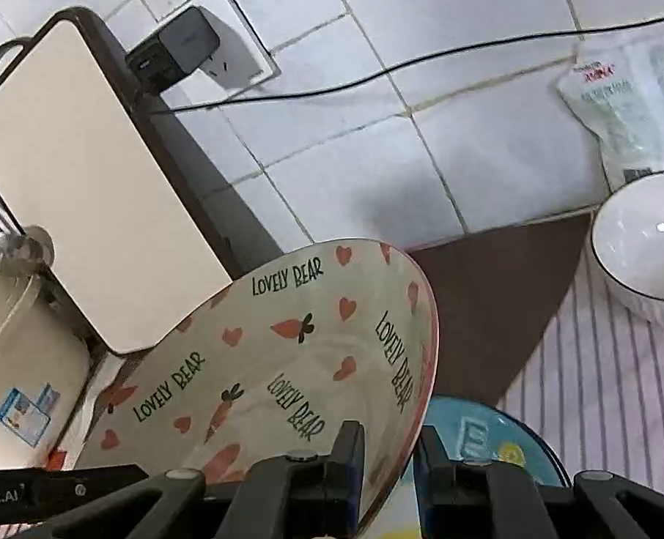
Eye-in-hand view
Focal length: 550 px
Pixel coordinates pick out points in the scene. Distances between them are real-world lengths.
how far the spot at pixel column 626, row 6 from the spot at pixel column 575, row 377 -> Estimated: 25.6 cm.
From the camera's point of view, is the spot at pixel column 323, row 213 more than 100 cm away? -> Nope
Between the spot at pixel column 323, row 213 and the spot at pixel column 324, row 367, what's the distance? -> Looks like 32.1 cm.
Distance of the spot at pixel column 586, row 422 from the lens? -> The camera is 28.1 cm from the spot at pixel column 586, row 422.
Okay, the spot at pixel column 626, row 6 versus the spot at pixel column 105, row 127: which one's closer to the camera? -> I'd say the spot at pixel column 626, row 6.
